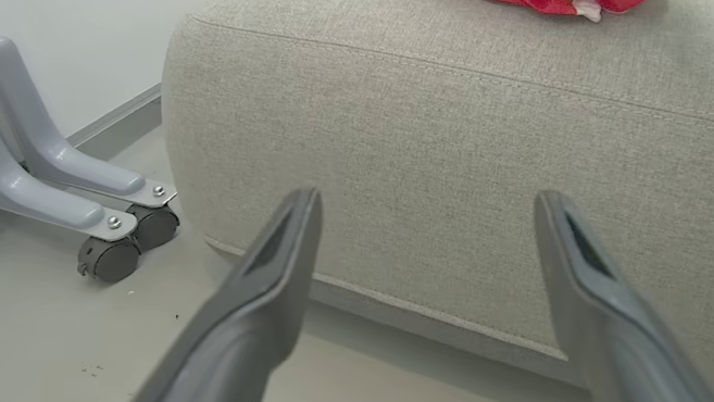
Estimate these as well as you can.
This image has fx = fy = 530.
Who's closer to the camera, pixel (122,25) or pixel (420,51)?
Pixel (420,51), by the look of it.
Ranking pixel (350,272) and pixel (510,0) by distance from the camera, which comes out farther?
Pixel (350,272) is further.
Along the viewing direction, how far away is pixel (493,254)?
About 383 millimetres.
